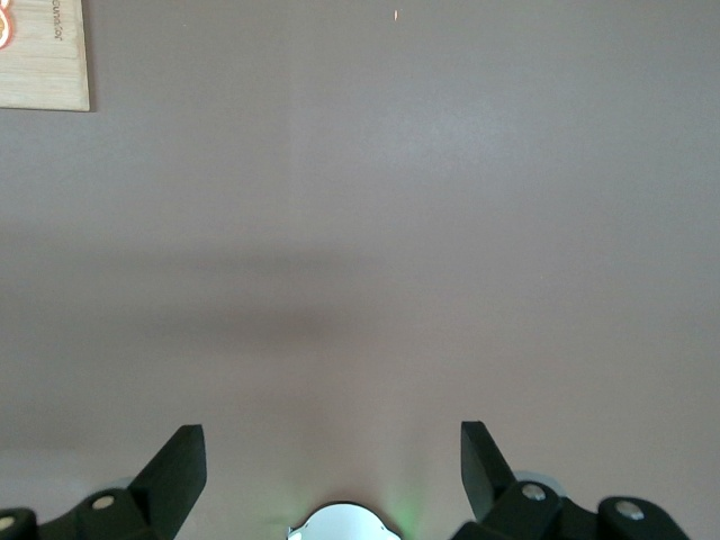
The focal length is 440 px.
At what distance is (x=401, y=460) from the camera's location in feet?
2.288

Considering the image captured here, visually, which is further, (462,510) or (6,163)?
(462,510)

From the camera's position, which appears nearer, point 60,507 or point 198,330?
point 198,330

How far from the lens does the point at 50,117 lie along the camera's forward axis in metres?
0.600

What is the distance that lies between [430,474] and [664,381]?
0.389m

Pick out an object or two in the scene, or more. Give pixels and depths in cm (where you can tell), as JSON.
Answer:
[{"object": "orange slice", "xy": [6, 25]}, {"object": "wooden board", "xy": [44, 55], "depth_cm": 58.1}]

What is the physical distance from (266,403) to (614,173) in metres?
0.613

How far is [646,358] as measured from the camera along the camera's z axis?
0.653m

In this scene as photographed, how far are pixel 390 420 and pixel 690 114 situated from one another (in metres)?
0.606

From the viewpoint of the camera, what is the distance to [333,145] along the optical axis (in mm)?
601

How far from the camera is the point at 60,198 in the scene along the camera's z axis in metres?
0.623

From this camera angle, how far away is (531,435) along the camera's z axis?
2.242 feet

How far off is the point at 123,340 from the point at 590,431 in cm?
74.1

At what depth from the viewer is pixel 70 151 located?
0.609 meters

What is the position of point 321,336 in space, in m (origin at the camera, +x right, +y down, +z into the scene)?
(-0.063, 0.098, 0.657)

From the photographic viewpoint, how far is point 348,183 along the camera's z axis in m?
0.611

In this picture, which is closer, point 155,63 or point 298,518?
point 155,63

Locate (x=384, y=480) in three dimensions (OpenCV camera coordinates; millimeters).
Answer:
(35, 341, 705)
